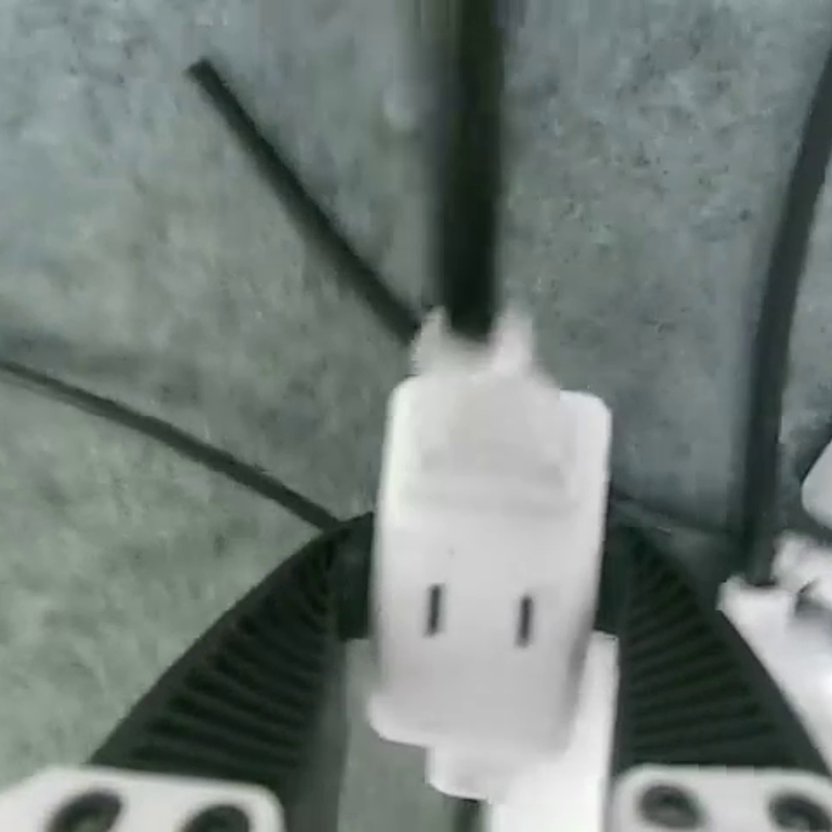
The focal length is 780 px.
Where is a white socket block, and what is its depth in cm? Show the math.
Location: (486, 503)
Endpoints: (375, 539), (598, 564)
Size in the image = √((598 - 375)² + (564 - 539)²) = 224 px
Actual size ≈ 3.2 cm
Depth = focal length · actual size / size in the image = 780 · 3.2 / 224 = 11.1 cm
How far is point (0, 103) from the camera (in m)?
0.127
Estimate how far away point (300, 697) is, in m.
0.089
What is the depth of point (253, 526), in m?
0.142
